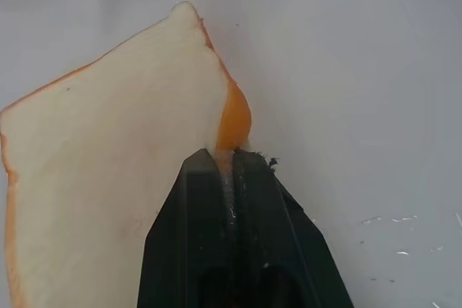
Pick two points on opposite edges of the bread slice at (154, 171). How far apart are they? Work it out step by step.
Real span ≈ 10.1 cm
Edges: (6, 259), (250, 114)
Apparent span = √((250 - 6)² + (259 - 114)²) = 284 px
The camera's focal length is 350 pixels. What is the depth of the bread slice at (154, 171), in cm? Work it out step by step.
Distance from the camera = focal length × real span / apparent span = 350 × 10.1 / 284 = 12.4 cm
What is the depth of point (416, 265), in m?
0.102
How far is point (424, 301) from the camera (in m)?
0.098
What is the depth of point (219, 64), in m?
0.129
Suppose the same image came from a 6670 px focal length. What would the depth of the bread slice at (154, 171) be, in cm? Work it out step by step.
Distance from the camera = focal length × real span / apparent span = 6670 × 10.1 / 284 = 237.2 cm
